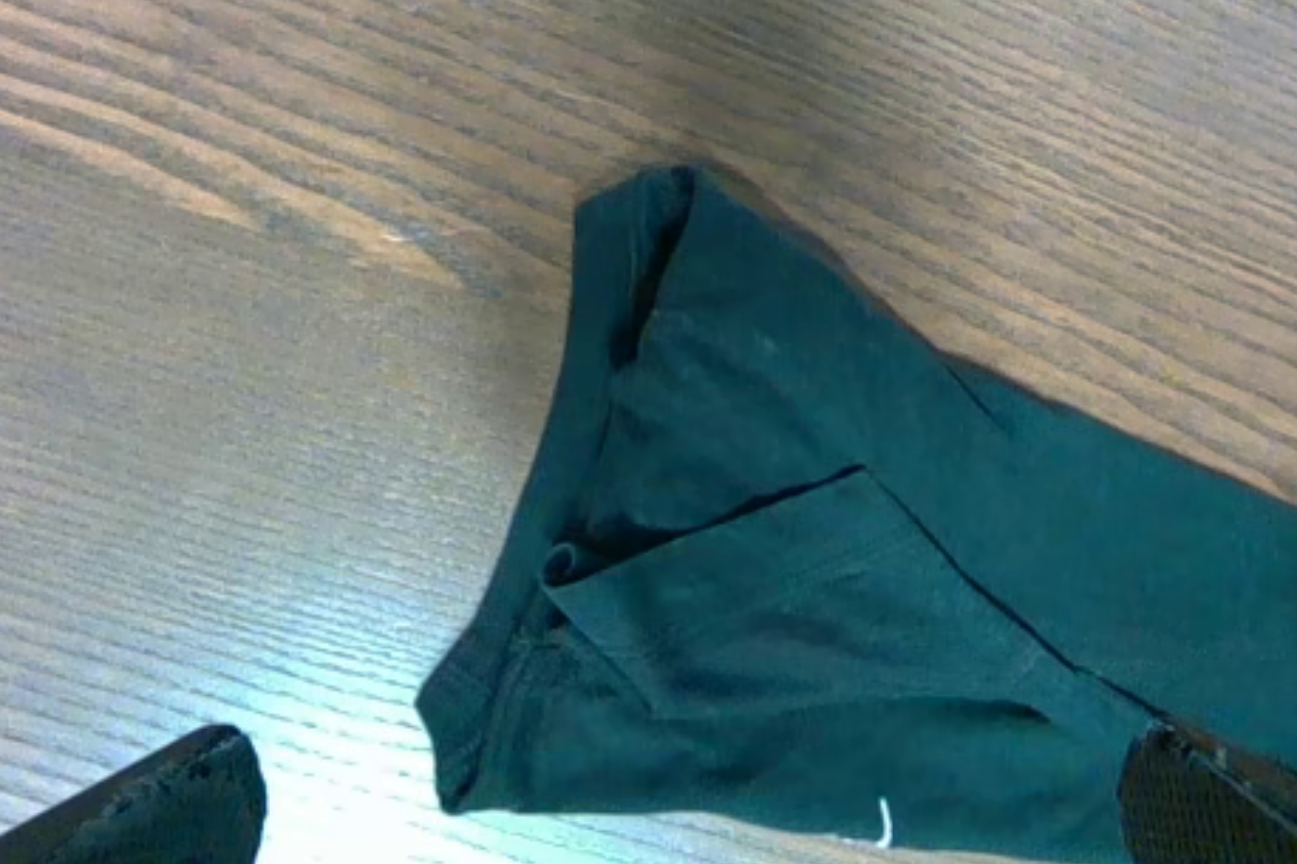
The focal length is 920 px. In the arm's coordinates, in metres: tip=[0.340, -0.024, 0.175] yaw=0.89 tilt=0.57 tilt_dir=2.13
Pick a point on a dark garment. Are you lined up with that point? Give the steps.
Dark garment: pixel (867, 587)
Going straight down, the gripper lands at: (564, 608)
Gap right in the image ≈ 0.096 m
Gap up in the image ≈ 0.006 m
Image right, in the arm's axes = (cos(yaw), sin(yaw)) = (cos(0.89), sin(0.89)) = (0.629, 0.777)
Image up, in the arm's axes = (-sin(yaw), cos(yaw)) = (-0.777, 0.629)
Move = gap right × image right + gap up × image up = 0.096 × (0.629, 0.777) + 0.006 × (-0.777, 0.629) = (0.056, 0.078) m
New position = tip + move = (0.340, -0.024) + (0.056, 0.078) = (0.396, 0.054) m
Length of the move = √(0.056² + 0.078²) = 0.096 m
Lined up (within 0.02 m)? 0.096 ≥ 0.02, so no
